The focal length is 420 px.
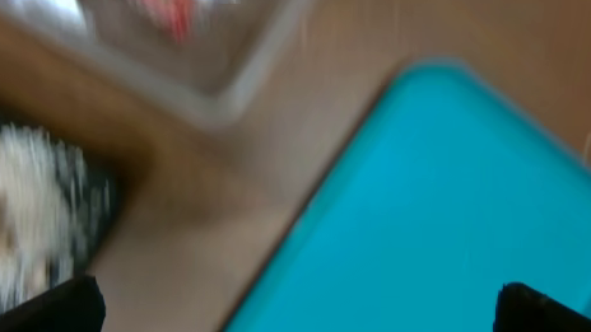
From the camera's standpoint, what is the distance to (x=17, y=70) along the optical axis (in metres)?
0.295

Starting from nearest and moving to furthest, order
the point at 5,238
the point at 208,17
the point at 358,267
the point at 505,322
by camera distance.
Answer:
the point at 505,322, the point at 5,238, the point at 208,17, the point at 358,267

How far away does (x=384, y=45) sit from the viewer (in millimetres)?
345

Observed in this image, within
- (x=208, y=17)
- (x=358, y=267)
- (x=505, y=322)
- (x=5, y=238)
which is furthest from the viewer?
(x=358, y=267)

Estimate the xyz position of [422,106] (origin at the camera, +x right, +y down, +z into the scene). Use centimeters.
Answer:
(11.0, -5.2, 35.4)

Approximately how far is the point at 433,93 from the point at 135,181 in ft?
0.840

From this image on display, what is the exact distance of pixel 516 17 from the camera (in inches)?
14.40

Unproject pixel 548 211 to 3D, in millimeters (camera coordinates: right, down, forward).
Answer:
(239, 43, 386)

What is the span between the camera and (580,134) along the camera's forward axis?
388 mm

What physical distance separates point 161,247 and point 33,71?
0.522 feet

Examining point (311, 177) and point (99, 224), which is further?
point (311, 177)

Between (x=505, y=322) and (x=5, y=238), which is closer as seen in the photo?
(x=505, y=322)

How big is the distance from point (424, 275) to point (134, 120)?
27.7 centimetres

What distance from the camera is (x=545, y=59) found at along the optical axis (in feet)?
1.229

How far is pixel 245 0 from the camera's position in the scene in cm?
31.9

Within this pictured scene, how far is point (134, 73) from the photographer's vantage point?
1.019 feet

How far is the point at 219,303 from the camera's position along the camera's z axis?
0.338m

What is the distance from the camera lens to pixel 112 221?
30.4 centimetres

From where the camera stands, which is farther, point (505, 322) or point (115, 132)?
point (115, 132)

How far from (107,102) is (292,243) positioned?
0.181 metres

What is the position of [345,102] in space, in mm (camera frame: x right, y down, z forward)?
(42, -53, 343)

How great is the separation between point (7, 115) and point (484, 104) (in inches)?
15.05

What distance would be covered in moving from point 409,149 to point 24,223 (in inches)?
11.55
